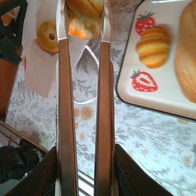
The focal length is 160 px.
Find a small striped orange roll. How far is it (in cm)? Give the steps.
Pixel: (153, 47)
Edges: (151, 68), (154, 26)
Apparent size = √((154 − 151)² + (68 − 26)²) = 42 px
True size ≈ 9.1 cm
Depth = focal length × true size ÷ apparent size = 160 × 9.1 ÷ 42 = 34.7 cm
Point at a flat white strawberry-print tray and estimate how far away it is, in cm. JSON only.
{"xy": [163, 100], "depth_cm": 34.3}
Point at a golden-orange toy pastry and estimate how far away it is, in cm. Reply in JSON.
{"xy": [82, 18], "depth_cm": 14.8}
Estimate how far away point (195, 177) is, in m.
0.30
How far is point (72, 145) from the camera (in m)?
0.08
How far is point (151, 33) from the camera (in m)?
0.33
